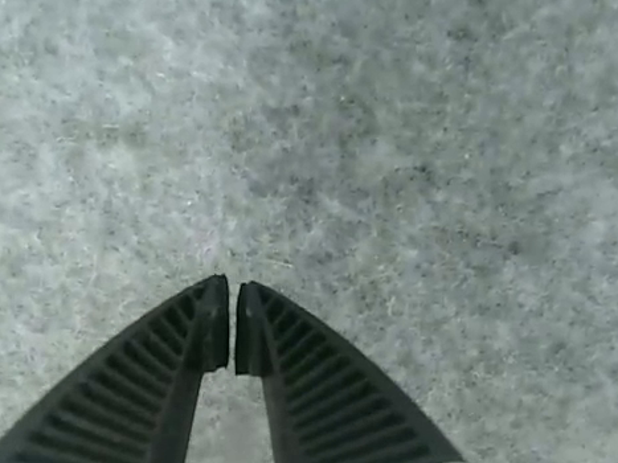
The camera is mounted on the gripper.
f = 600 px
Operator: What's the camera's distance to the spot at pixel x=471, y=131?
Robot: 152 millimetres
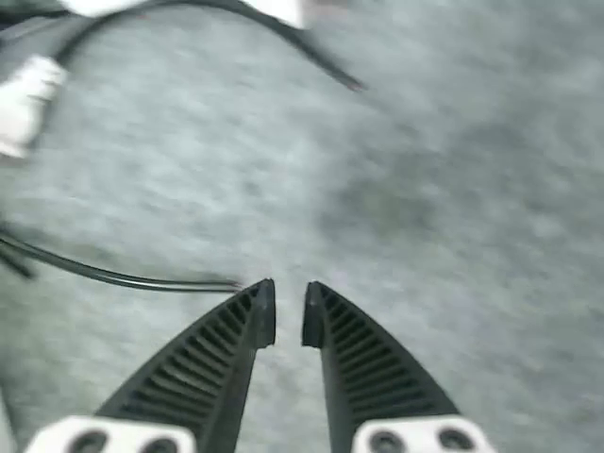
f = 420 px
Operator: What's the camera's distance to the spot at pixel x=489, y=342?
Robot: 158 millimetres
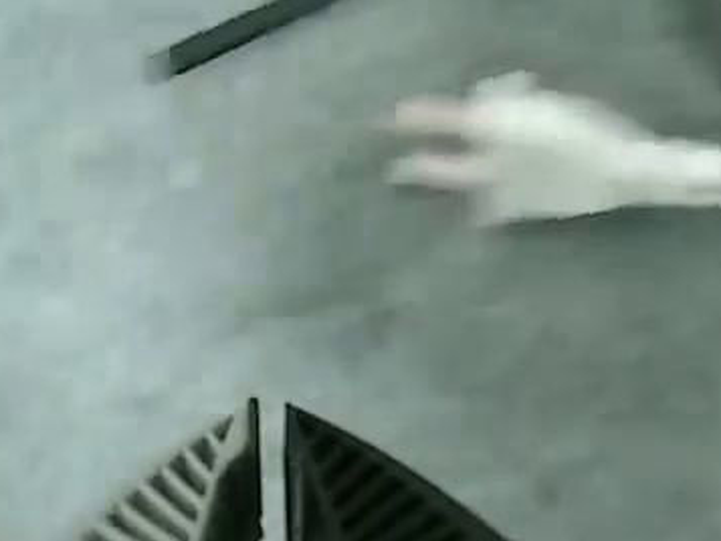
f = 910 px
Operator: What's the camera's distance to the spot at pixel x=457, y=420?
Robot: 159 millimetres
